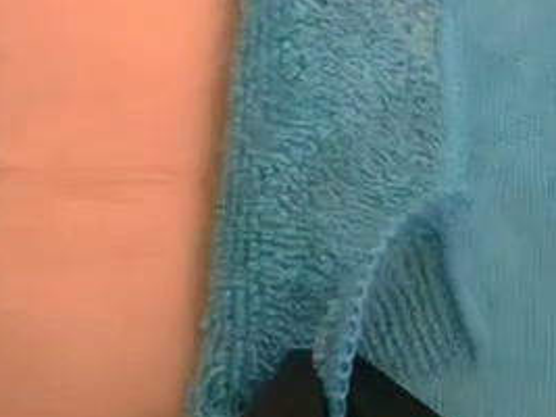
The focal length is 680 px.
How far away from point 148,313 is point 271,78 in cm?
5.1

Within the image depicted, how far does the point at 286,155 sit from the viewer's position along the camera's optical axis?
0.425 ft

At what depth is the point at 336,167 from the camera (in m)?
0.13

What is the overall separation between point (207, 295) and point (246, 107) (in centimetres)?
3.7

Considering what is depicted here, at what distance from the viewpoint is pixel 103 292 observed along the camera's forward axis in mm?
116

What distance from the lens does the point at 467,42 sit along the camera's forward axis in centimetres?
15.8

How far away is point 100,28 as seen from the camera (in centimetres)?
12.7

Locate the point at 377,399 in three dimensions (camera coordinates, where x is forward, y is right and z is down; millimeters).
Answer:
(81, 12, 23)

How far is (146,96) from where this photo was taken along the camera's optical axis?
12.8 cm

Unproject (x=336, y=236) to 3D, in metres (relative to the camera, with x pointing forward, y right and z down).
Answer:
(0.128, 0.011, 0.006)

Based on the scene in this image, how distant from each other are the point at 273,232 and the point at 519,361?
0.06m

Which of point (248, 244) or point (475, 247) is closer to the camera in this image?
point (248, 244)

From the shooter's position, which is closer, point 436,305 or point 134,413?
point 134,413

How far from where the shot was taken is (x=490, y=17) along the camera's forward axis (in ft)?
0.54

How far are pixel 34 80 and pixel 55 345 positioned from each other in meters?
0.05

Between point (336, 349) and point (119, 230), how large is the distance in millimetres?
45

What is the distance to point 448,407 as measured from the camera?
5.20 inches

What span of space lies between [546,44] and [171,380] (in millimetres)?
122

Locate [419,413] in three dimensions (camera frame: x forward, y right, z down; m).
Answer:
(0.077, 0.016, 0.024)

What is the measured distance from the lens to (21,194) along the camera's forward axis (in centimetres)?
11.4
